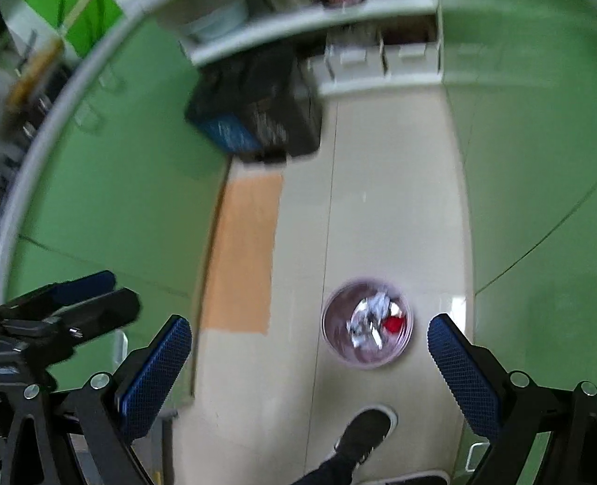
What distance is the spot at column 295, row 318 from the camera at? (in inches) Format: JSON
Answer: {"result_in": 35.2}
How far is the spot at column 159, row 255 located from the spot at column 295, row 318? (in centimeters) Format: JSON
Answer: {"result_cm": 48.6}
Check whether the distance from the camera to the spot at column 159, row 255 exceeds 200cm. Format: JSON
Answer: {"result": false}
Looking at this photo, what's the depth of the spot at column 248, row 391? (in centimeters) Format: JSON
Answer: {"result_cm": 87.1}
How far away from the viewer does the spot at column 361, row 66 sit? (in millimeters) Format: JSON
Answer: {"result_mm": 922}
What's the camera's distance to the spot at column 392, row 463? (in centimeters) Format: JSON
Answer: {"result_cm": 62.6}
